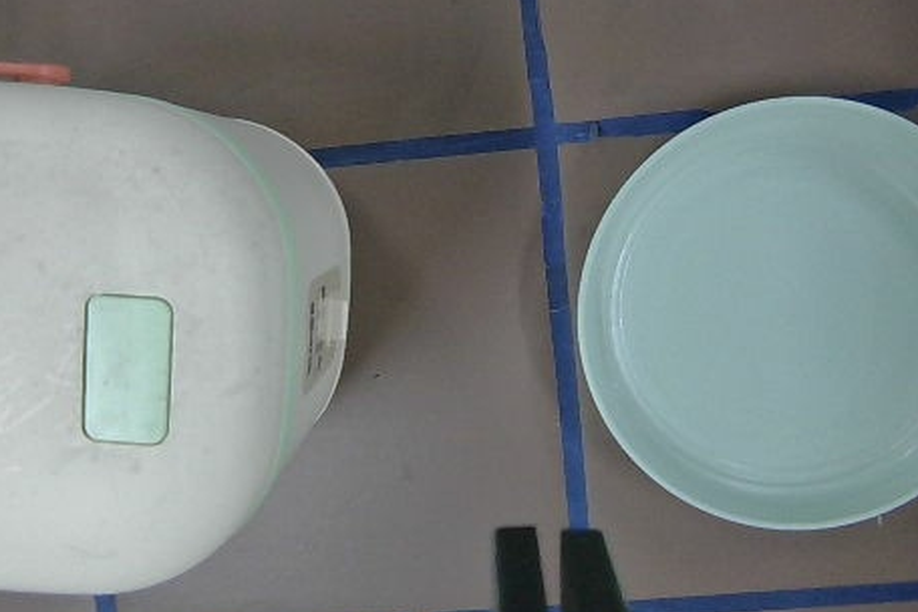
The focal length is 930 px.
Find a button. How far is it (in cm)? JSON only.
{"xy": [125, 329], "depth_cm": 27.7}
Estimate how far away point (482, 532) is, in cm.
47.1
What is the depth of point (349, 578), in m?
0.477
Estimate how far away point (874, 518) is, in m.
0.459
